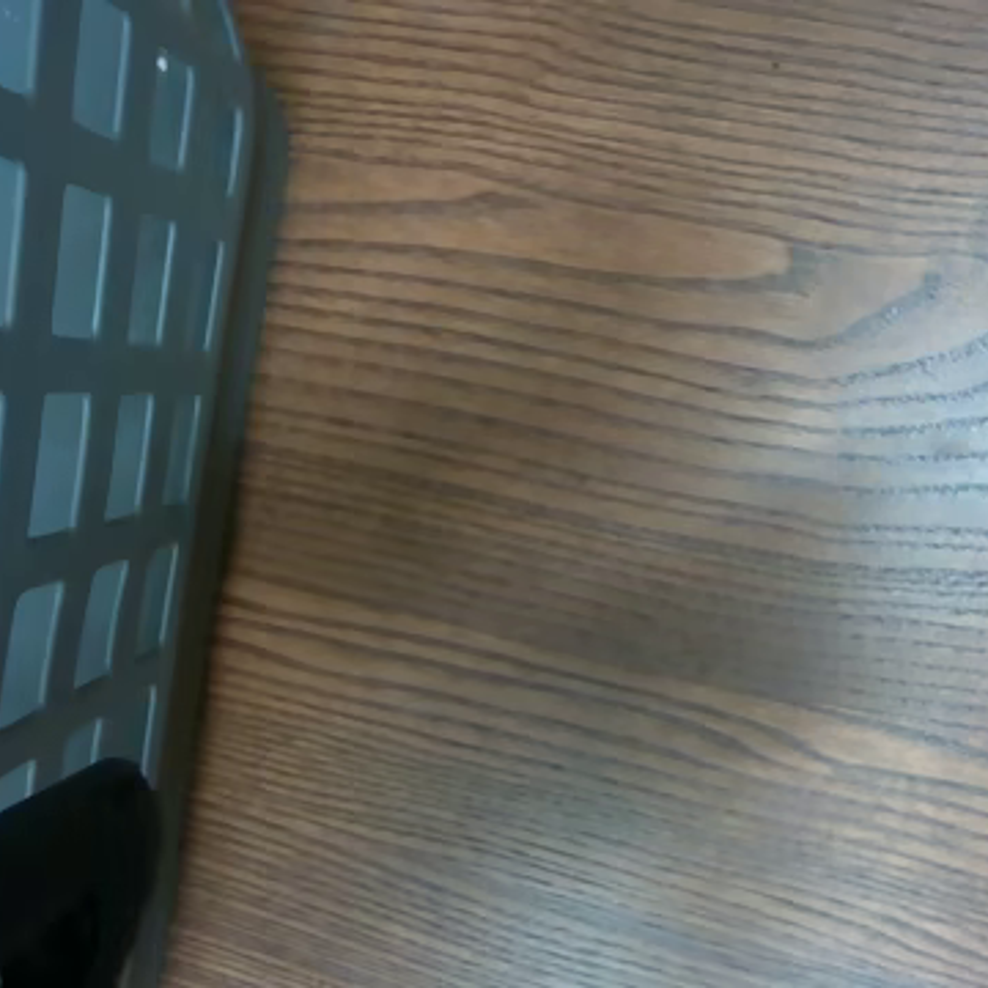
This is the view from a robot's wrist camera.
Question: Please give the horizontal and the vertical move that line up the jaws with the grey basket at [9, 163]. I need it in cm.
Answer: 9.6 cm left and 5.8 cm up.

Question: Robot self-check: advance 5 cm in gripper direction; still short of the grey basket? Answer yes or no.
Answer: Yes.

